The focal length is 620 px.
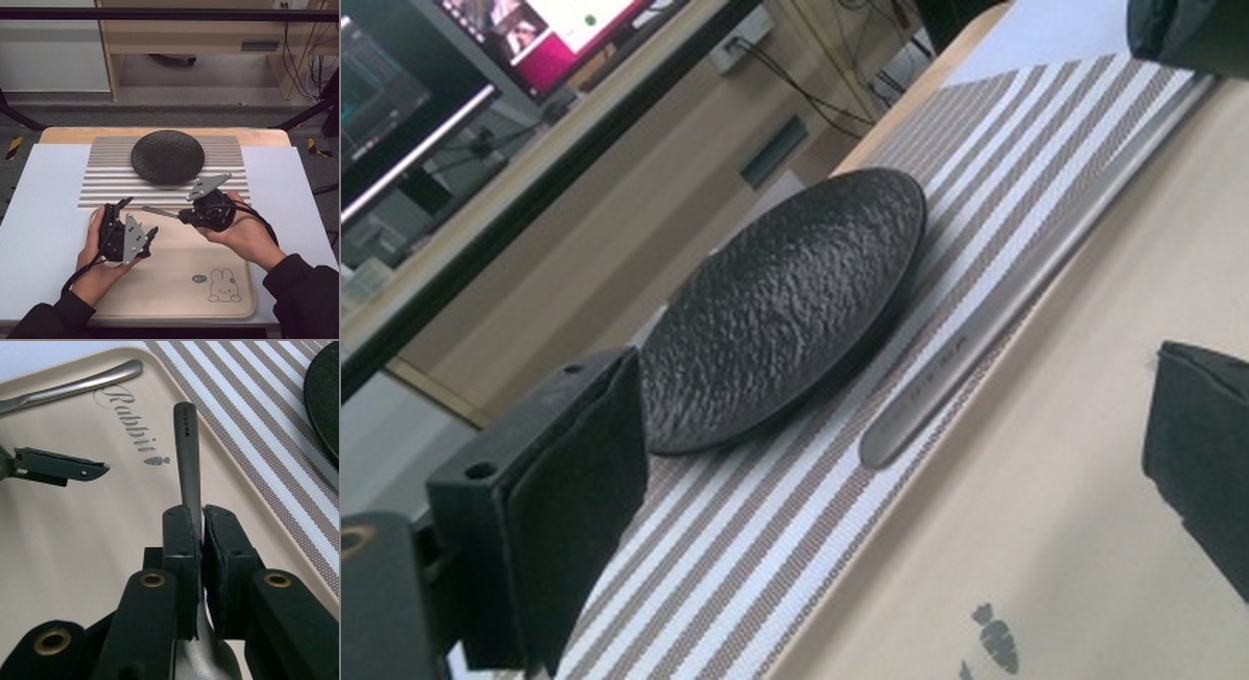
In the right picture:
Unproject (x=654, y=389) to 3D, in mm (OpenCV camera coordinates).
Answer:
(-80, 29, 361)

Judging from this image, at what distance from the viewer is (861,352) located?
284 mm

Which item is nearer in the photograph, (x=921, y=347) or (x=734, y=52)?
(x=921, y=347)

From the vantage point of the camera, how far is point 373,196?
1497mm

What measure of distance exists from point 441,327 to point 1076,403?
4.316 feet

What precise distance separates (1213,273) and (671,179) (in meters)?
1.339

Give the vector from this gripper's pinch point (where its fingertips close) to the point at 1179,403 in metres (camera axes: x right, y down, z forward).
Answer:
(0.040, 0.002, -0.026)

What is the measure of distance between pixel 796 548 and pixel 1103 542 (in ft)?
0.370

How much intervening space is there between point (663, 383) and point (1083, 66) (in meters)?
0.302

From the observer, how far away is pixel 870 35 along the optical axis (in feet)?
5.174

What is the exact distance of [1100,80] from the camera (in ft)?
1.038

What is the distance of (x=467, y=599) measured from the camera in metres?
0.066

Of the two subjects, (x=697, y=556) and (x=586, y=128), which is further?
(x=586, y=128)

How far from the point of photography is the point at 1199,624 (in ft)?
0.437

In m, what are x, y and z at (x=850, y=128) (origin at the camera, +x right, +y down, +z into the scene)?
(0.147, -0.552, 1.600)

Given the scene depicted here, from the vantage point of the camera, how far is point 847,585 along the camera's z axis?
0.192 metres

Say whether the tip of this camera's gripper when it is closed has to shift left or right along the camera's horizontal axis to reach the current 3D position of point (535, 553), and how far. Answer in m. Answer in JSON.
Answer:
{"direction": "left", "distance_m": 0.045}

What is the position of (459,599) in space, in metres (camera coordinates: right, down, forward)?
(-0.034, 0.026, 0.064)

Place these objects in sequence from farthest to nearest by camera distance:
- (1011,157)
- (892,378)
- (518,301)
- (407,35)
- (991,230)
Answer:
(407,35), (518,301), (1011,157), (991,230), (892,378)

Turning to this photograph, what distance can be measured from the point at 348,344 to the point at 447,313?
0.558ft

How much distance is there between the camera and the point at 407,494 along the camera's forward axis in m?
1.249

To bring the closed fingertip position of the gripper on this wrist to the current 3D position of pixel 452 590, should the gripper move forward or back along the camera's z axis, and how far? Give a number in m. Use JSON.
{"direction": "back", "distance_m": 0.049}

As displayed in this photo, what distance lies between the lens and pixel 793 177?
5.114 feet

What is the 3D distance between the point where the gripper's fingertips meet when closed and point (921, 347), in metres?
0.157

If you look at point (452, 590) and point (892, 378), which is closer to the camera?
point (452, 590)

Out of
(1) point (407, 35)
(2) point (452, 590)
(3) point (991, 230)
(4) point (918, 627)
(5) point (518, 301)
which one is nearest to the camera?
(2) point (452, 590)

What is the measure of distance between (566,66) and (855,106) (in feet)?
2.405
